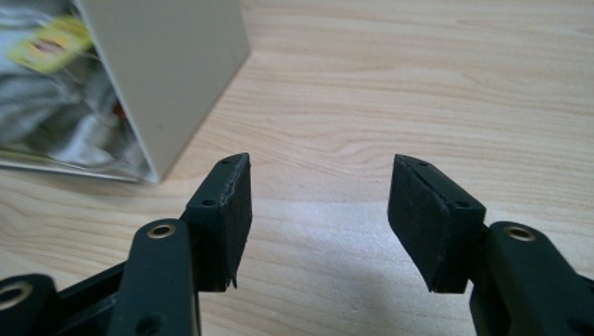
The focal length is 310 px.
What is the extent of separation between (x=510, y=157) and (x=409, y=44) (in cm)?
10.8

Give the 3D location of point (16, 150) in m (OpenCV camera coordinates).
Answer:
(-0.129, -0.008, 0.139)

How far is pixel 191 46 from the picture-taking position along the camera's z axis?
0.553 feet

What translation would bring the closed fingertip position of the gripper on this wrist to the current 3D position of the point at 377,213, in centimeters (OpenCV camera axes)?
(3.0, 1.5, 3.3)

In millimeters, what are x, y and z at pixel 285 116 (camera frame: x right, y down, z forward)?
(-7, -32, 190)

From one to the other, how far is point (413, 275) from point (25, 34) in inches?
7.73

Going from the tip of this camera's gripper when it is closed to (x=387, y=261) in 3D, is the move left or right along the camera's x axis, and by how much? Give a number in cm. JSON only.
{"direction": "right", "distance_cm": 3.1}

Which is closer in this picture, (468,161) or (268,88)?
(468,161)

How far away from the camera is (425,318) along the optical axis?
0.384 ft

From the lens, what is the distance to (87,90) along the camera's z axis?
0.140 m

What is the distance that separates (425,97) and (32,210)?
23.8 centimetres

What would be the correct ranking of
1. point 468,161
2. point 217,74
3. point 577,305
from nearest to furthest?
1. point 577,305
2. point 468,161
3. point 217,74

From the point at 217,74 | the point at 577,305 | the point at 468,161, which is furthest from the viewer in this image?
the point at 217,74

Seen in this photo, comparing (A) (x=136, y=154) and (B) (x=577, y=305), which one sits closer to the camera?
(B) (x=577, y=305)

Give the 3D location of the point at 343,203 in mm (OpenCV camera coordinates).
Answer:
(23, 18, 151)

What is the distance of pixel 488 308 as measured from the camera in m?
0.066

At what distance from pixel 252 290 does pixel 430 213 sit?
8.7 centimetres

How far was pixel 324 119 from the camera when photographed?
18.5 cm

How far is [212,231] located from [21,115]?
125 mm

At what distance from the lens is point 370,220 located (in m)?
0.144

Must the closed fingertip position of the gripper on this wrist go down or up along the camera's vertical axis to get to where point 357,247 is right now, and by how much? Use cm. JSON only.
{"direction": "down", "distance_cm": 2.9}

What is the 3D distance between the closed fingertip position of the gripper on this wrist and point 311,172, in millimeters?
52

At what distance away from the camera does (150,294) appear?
2.01 inches

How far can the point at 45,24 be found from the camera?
13.4cm

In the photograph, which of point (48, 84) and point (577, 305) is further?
point (48, 84)

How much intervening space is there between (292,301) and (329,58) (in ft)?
0.542

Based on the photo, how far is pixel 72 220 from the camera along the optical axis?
0.163m
